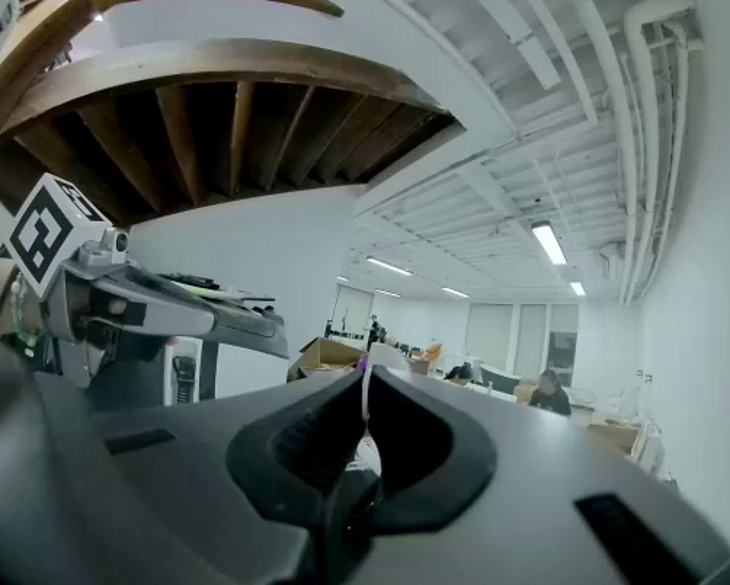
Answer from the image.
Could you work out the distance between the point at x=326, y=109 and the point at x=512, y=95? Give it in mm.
1118mm
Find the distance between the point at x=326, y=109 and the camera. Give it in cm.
89.6cm
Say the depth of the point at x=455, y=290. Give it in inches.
209.9in
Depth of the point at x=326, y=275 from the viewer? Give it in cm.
212.3cm
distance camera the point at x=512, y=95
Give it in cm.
82.6cm
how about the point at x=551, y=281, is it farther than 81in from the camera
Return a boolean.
true
